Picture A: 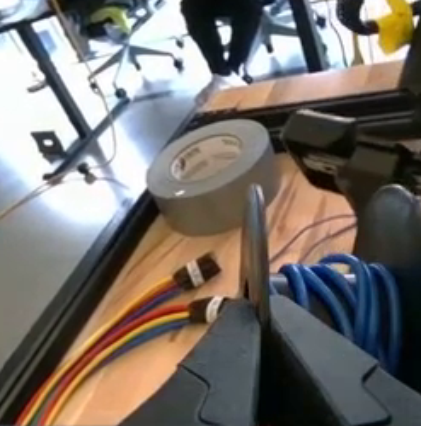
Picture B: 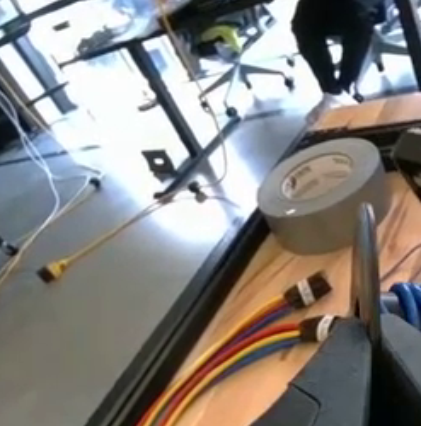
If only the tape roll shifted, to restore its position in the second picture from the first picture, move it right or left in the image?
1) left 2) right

2

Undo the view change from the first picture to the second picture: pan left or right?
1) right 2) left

1

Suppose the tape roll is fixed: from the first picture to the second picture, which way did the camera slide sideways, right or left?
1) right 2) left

2

